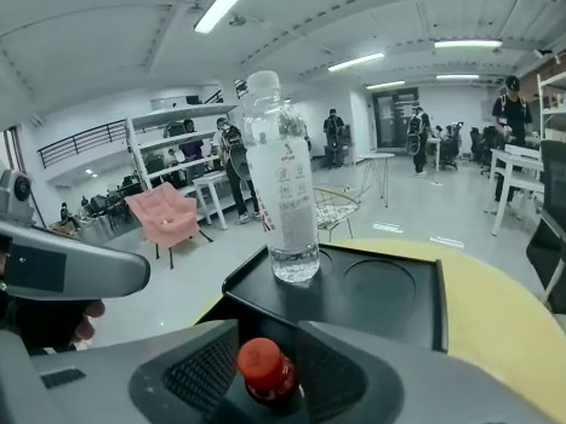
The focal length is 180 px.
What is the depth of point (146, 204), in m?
2.120
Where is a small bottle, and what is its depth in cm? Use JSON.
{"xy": [275, 141], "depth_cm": 15.5}
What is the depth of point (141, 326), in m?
1.336
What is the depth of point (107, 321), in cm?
142.2
